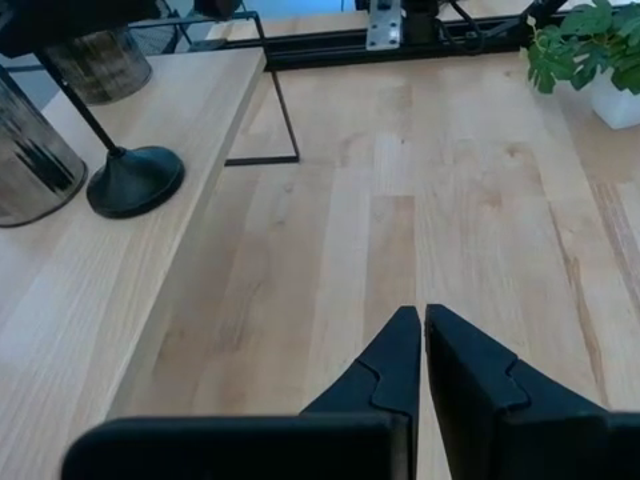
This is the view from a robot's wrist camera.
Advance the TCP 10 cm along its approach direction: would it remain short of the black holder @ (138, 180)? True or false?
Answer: true
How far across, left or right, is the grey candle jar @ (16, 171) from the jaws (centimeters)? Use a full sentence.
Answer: I need to move sideways to line up with the grey candle jar @ (16, 171), and the move is 24.7 cm left.
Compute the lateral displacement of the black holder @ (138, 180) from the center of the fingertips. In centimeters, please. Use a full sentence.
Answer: With respect to the gripper tips, the lateral displacement of the black holder @ (138, 180) is 17.5 cm left.
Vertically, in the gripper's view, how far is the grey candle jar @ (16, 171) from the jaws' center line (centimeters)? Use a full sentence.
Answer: Aligning the fingers with the grey candle jar @ (16, 171), as seen in the wrist camera, takes a vertical move of 0.5 cm up.
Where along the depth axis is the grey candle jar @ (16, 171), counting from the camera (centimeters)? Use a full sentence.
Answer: The camera's distance to the grey candle jar @ (16, 171) comes out to 28.0 cm.
